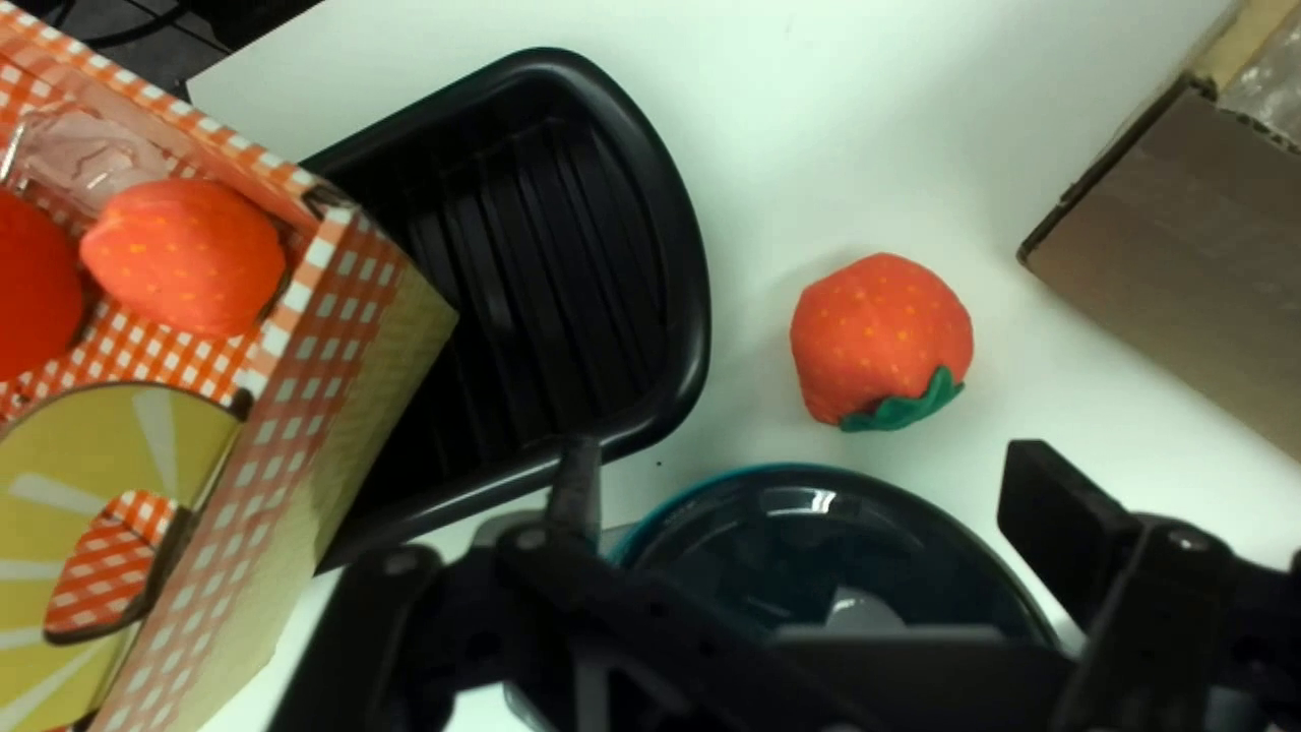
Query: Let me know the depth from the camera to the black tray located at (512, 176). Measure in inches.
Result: about 11.8 in
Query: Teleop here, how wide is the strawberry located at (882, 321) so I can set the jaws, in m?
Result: about 0.054 m
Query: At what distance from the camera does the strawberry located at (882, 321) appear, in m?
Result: about 0.218 m
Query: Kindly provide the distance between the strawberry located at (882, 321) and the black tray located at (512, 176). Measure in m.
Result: about 0.161 m
